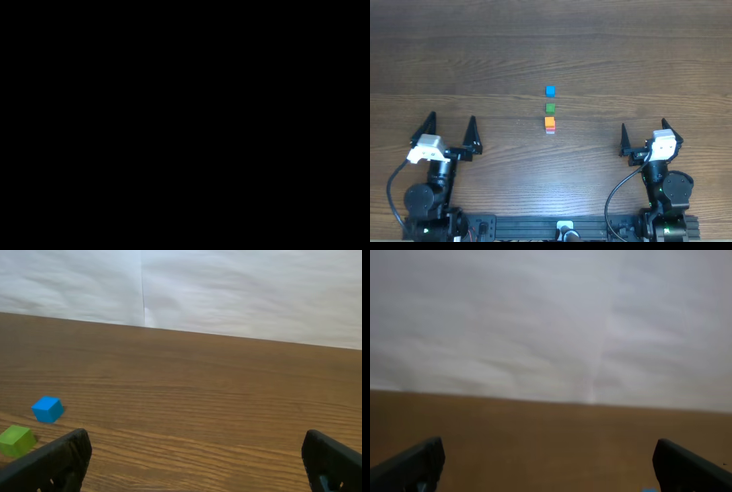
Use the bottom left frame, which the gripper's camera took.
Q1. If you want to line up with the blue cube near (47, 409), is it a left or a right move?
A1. left

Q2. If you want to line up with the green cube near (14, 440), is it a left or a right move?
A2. left

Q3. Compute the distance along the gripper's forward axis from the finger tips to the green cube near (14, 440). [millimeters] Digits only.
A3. 114

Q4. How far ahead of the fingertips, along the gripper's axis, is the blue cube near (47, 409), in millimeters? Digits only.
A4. 173

